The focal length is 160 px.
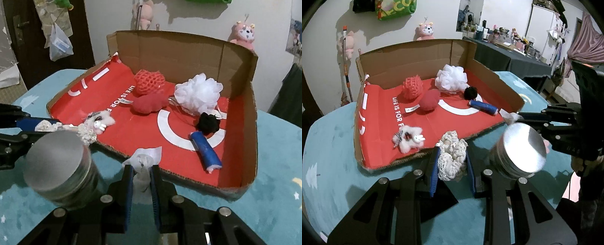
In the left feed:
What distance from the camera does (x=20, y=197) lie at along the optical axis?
0.172 metres

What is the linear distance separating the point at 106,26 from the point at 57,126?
1430mm

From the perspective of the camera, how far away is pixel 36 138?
124 millimetres

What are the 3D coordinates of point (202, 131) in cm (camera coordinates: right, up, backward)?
(9.2, -1.6, -26.4)

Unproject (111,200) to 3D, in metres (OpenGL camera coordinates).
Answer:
(-0.020, -0.041, -0.073)

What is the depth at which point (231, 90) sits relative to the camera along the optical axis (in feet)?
1.098

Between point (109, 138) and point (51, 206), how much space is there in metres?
0.153

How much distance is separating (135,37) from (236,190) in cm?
39.0

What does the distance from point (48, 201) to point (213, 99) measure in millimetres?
331

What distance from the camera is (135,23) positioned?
1086mm

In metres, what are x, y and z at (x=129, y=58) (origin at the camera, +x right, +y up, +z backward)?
(-0.056, 0.181, -0.407)

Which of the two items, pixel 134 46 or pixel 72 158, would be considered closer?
pixel 72 158

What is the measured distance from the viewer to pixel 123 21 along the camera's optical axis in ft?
3.692

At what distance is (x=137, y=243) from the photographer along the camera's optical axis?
0.146 metres

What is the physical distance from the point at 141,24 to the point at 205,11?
47.6cm

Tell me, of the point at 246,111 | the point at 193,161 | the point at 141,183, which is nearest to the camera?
the point at 141,183

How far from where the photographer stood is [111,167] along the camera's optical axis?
22.8 centimetres

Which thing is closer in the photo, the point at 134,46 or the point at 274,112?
the point at 134,46

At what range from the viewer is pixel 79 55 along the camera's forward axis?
133.7cm

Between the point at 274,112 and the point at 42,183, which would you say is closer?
the point at 42,183

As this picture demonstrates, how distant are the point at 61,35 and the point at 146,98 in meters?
1.142

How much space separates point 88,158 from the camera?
106 millimetres

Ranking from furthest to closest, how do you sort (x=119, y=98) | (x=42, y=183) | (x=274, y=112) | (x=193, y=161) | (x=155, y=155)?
1. (x=274, y=112)
2. (x=119, y=98)
3. (x=193, y=161)
4. (x=155, y=155)
5. (x=42, y=183)
